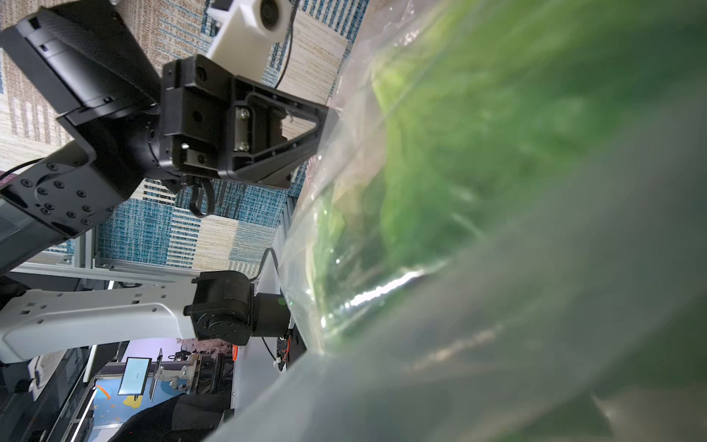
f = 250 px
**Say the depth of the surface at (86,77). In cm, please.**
about 17.5 cm

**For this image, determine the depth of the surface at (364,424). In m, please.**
about 0.102 m

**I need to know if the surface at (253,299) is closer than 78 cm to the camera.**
yes

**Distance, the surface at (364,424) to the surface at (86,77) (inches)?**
about 10.6 in

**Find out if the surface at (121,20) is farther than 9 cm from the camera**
yes

